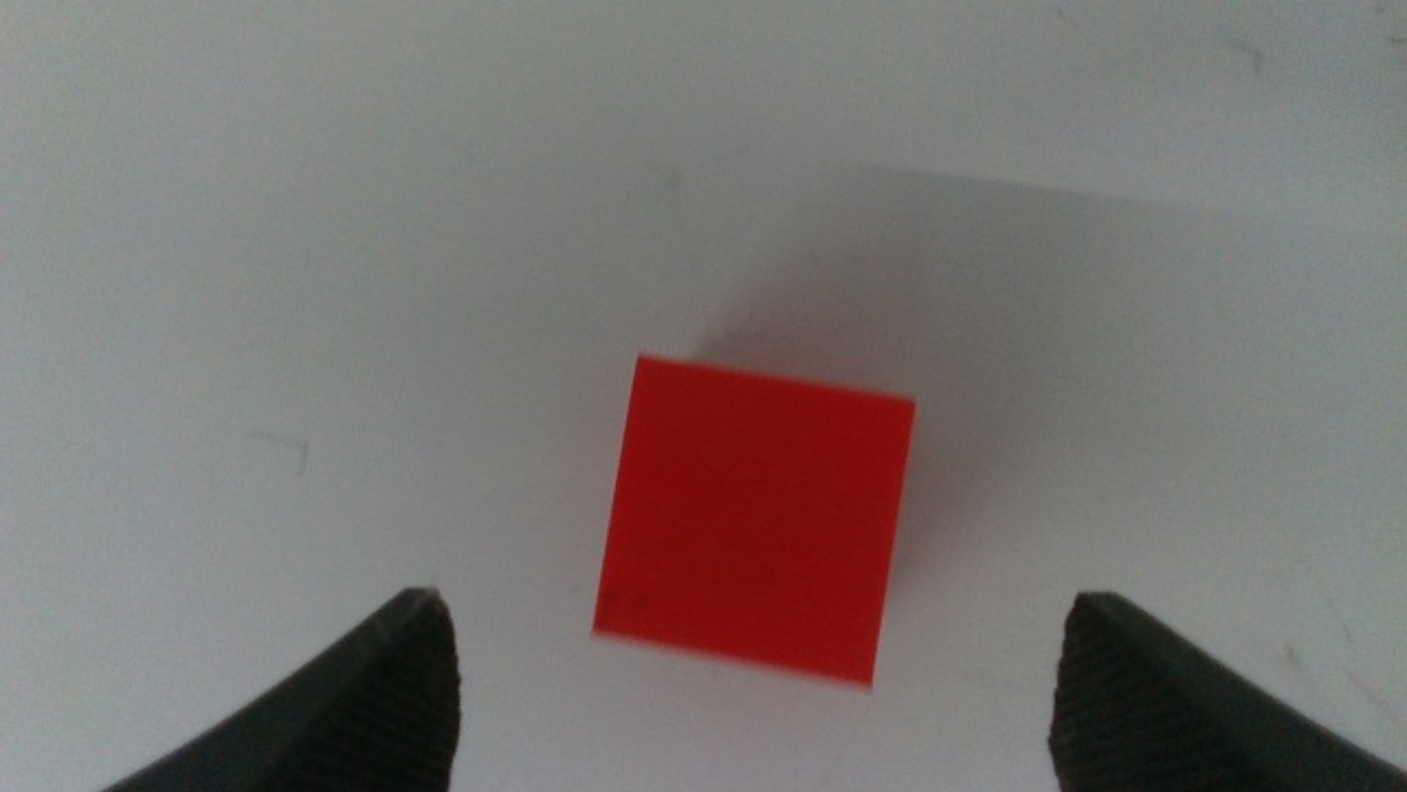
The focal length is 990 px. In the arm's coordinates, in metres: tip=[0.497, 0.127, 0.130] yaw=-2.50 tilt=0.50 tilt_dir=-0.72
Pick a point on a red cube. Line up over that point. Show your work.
Red cube: at (755, 522)
Going straight down, the gripper lands at: (770, 631)
Gap right in the picture ~ -0.003 m
Gap up in the picture ~ 0.018 m
Picture right, in the arm's axes = (cos(yaw), sin(yaw)) = (cos(-2.50), sin(-2.50)) = (-0.801, -0.598)
Picture up, in the arm's axes = (-sin(yaw), cos(yaw)) = (0.598, -0.801)
Move = gap right * picture right + gap up * picture up = -0.003 * (-0.801, -0.598) + 0.018 * (0.598, -0.801) = (0.013, -0.013) m
New position = tip + move = (0.497, 0.127) + (0.013, -0.013) = (0.510, 0.114) m
Distance to move = sqrt(0.013**2 + (-0.013)**2) = 0.018 m
Lined up to begin with (within 0.02 m)? 0.018 < 0.02, so yes
